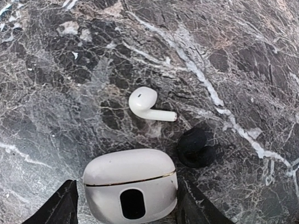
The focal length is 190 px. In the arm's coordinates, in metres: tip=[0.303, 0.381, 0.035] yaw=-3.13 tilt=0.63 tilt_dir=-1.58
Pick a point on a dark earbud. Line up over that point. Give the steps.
Dark earbud: at (195, 148)
Going straight down, the gripper lands at: (127, 190)
Error right in the picture ~ 0.040 m
Error up in the picture ~ 0.021 m
Picture right, in the arm's axes = (cos(yaw), sin(yaw)) = (cos(-3.13), sin(-3.13)) = (-1.000, -0.012)
Picture up, in the arm's axes = (-sin(yaw), cos(yaw)) = (0.012, -1.000)
Move = error right * picture right + error up * picture up = 0.040 * (-1.000, -0.012) + 0.021 * (0.012, -1.000) = (-0.040, -0.021) m
Goal = tip + move = (0.303, 0.381) + (-0.040, -0.021) = (0.263, 0.360) m
Distance to move = sqrt((-0.040)**2 + (-0.021)**2) = 0.045 m
Lined up before moving (within 0.02 m)? 0.045 >= 0.02, so no
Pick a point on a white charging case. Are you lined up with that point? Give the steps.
White charging case: at (131, 173)
Going straight down, the gripper lands at: (127, 190)
Error right in the picture ~ 0.002 m
Error up in the picture ~ 0.009 m
Picture right, in the arm's axes = (cos(yaw), sin(yaw)) = (cos(-3.13), sin(-3.13)) = (-1.000, -0.012)
Picture up, in the arm's axes = (-sin(yaw), cos(yaw)) = (0.012, -1.000)
Move = error right * picture right + error up * picture up = 0.002 * (-1.000, -0.012) + 0.009 * (0.012, -1.000) = (-0.002, -0.009) m
Goal = tip + move = (0.303, 0.381) + (-0.002, -0.009) = (0.301, 0.372) m
Distance to move = sqrt((-0.002)**2 + (-0.009)**2) = 0.009 m
Lined up (within 0.02 m)? 0.009 < 0.02, so yes
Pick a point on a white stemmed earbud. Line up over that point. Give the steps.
White stemmed earbud: at (149, 107)
Going straight down, the gripper lands at: (127, 190)
Error right in the picture ~ 0.014 m
Error up in the picture ~ 0.045 m
Picture right, in the arm's axes = (cos(yaw), sin(yaw)) = (cos(-3.13), sin(-3.13)) = (-1.000, -0.012)
Picture up, in the arm's axes = (-sin(yaw), cos(yaw)) = (0.012, -1.000)
Move = error right * picture right + error up * picture up = 0.014 * (-1.000, -0.012) + 0.045 * (0.012, -1.000) = (-0.013, -0.045) m
Goal = tip + move = (0.303, 0.381) + (-0.013, -0.045) = (0.290, 0.336) m
Distance to move = sqrt((-0.013)**2 + (-0.045)**2) = 0.047 m
Lined up before moving (within 0.02 m)? 0.047 >= 0.02, so no
